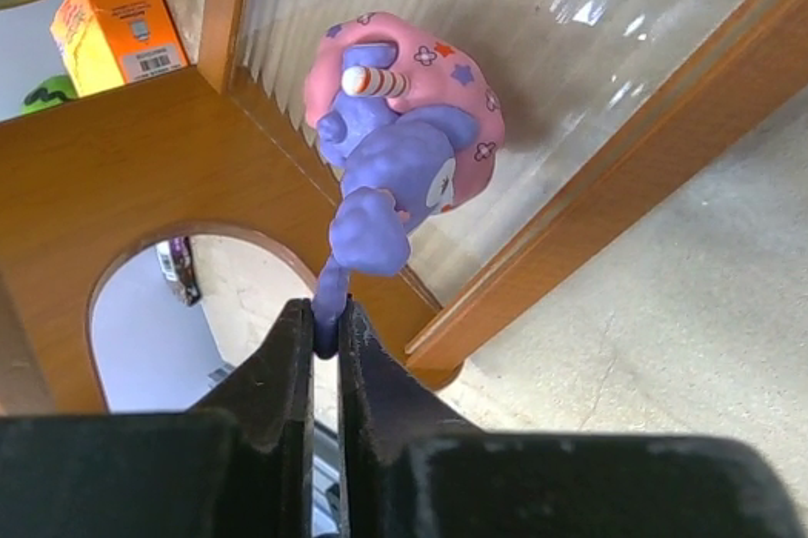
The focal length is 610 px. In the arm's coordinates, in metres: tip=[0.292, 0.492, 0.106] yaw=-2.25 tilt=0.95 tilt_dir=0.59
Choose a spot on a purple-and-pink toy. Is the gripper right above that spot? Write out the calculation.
Purple-and-pink toy: pixel (405, 145)
Spot straight below the gripper: (546, 200)
Error right in the image ≈ -0.007 m
Error up in the image ≈ 0.034 m
Image right, in the arm's axes = (cos(yaw), sin(yaw)) = (cos(-2.25), sin(-2.25)) = (-0.628, -0.778)
Image up, in the arm's axes = (-sin(yaw), cos(yaw)) = (0.778, -0.628)
Move = error right × image right + error up × image up = -0.007 × (-0.628, -0.778) + 0.034 × (0.778, -0.628) = (0.031, -0.016) m
Goal = tip + move = (0.292, 0.492) + (0.031, -0.016) = (0.323, 0.476) m
Length of the move = √(0.031² + (-0.016)²) = 0.035 m
Lined up (within 0.02 m)? 0.035 ≥ 0.02, so no
